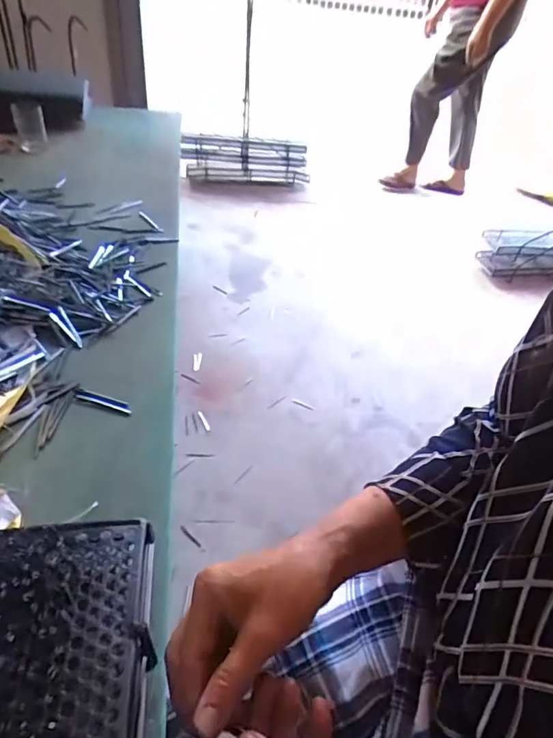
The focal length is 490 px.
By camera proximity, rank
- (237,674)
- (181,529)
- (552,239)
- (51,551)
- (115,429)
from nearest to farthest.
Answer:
1. (237,674)
2. (51,551)
3. (115,429)
4. (181,529)
5. (552,239)

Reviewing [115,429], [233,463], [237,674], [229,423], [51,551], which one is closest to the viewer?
[237,674]

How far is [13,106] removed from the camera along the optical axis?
1.098m

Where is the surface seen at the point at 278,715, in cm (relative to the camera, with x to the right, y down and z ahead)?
(0.1, 21.1, 29.8)

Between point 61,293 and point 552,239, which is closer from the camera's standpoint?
point 61,293

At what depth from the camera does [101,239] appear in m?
0.824

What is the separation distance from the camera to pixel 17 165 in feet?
3.880

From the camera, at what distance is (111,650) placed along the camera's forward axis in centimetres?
31.2

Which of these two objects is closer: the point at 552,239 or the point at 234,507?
the point at 234,507

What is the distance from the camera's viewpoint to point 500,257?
6.889ft

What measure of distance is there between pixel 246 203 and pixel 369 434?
1.652m

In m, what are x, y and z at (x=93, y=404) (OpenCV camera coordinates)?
(-0.208, 0.041, 0.553)

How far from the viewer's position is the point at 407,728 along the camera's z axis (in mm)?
351

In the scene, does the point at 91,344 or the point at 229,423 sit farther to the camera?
the point at 229,423

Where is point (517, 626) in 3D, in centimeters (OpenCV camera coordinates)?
(13.9, 14.8, 28.1)

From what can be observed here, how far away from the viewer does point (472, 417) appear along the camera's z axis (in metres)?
0.410

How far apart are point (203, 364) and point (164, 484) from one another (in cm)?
104.9

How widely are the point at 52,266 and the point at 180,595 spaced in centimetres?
70.0

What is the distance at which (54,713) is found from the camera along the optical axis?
0.284 metres

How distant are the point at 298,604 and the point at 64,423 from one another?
1.147 feet

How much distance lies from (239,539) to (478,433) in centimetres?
82.8

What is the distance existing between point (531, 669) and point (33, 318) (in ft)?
2.056

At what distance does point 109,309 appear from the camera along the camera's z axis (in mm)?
683
